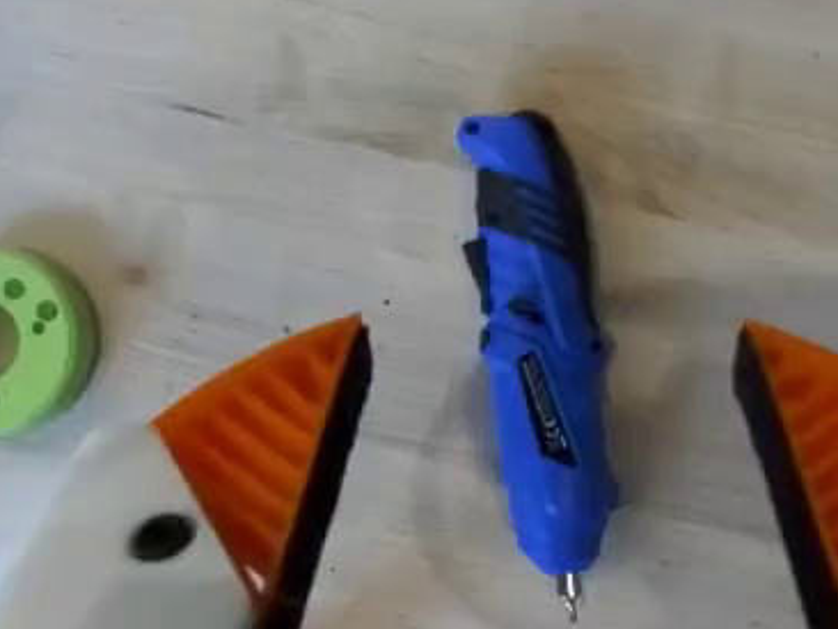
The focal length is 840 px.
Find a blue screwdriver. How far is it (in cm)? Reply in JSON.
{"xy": [530, 252], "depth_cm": 35.8}
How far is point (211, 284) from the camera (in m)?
0.40
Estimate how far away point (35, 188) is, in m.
0.41
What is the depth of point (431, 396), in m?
0.40
